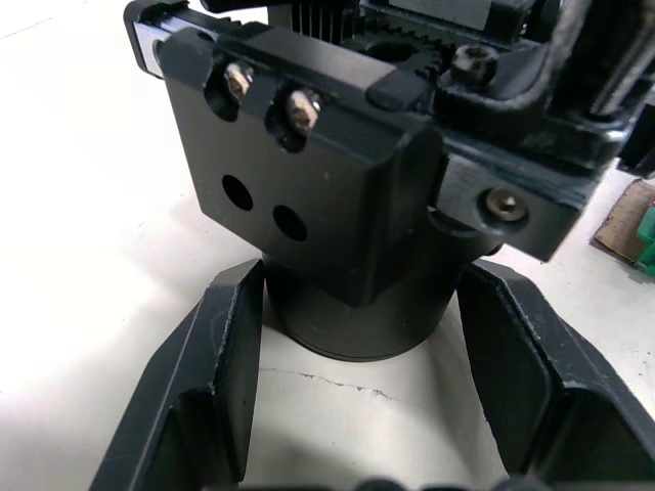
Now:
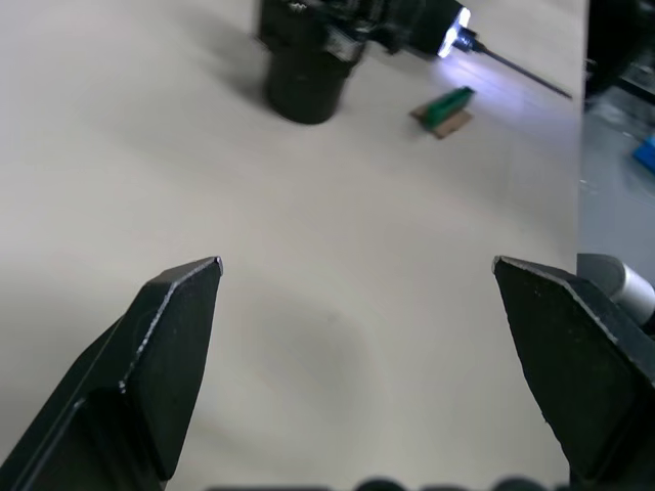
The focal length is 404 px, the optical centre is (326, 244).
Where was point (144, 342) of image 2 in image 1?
on the gripper
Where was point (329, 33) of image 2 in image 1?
[449, 144]
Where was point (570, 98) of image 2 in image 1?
out of view
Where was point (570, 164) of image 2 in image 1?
out of view
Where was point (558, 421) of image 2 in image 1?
on the gripper
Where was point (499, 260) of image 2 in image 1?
on the gripper
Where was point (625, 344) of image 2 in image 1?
on the gripper
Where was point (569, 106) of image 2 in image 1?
out of view
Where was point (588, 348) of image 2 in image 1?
on the gripper
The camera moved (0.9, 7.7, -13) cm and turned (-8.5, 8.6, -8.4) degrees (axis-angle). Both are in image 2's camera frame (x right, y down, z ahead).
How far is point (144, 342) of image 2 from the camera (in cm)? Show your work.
In image 1: it moves with the camera, so can't triangulate
Depth ≈ 6.2 cm
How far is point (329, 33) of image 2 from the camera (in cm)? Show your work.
In image 1: (449, 144)
Lens distortion: small
Corrected for the turn = (449, 144) rotated by (8.5, -8.6, 8.4) degrees = (407, 98)
Shift in x = 407 - 329 = 78 px
Pixels from centre = 407 - 326 = 81 px
Depth = (focal length * move right - pixels from centre * move ahead) / shift = (404 * 0.9 - 81 * (-13)) / 78 = (363.6 - (-1053)) / 78 = 1416.6 / 78 = 18.2 cm
